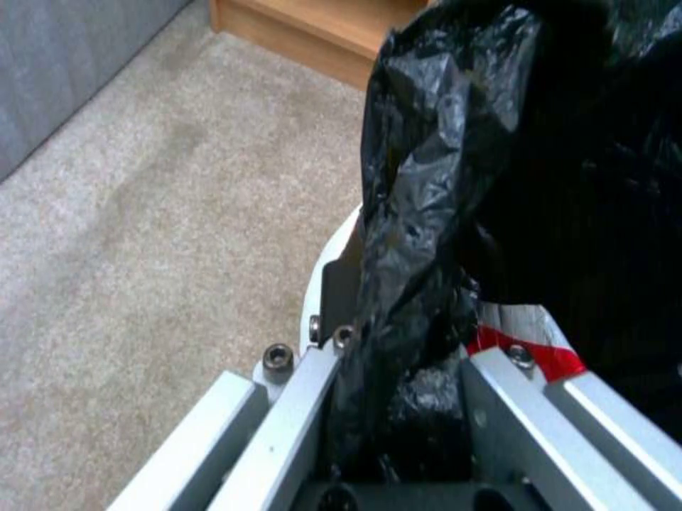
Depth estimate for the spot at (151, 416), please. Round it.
Roughly 13 inches.
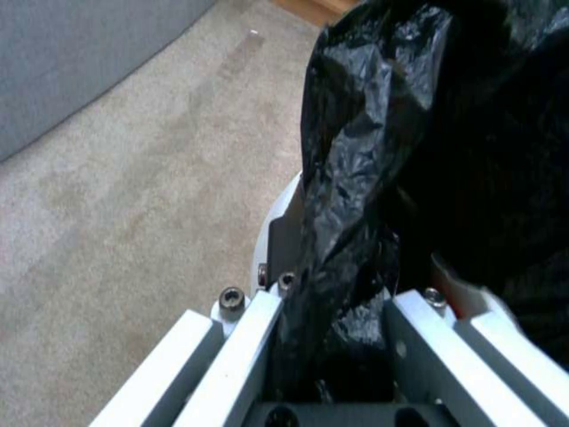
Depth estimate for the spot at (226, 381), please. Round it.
Roughly 3 inches.
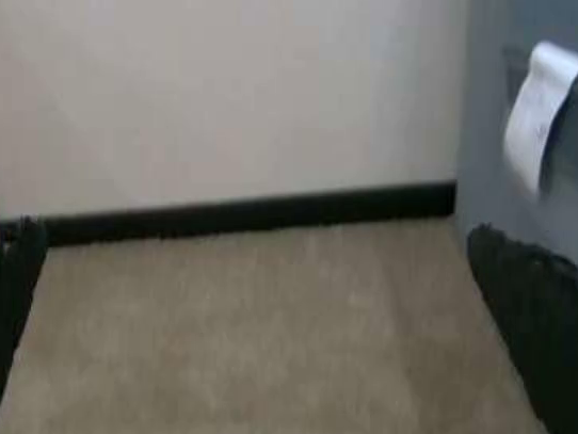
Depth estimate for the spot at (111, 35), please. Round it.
Roughly 32 inches.
